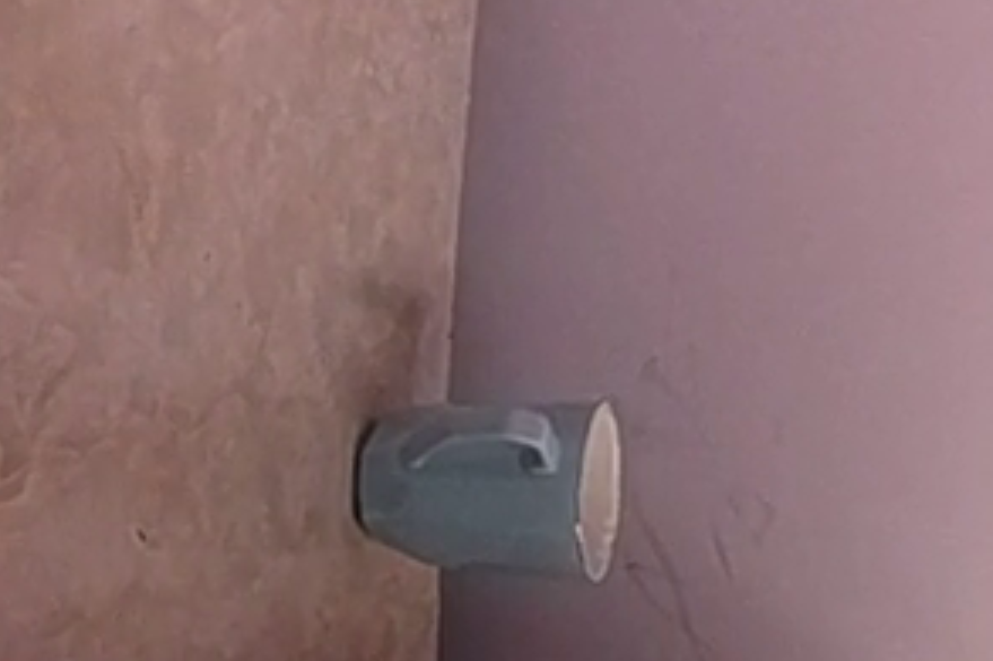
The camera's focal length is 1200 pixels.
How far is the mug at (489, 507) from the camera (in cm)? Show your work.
Real span ≈ 7.1 cm
Edge pixels: (489, 408), (489, 564)
Apparent span = 564 − 408 = 156 px
Distance from the camera = focal length × real span ÷ apparent span = 1200 × 7.1 ÷ 156 = 54.6 cm
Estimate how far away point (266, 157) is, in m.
0.440
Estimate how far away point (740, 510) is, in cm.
72.7
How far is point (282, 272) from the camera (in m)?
0.460
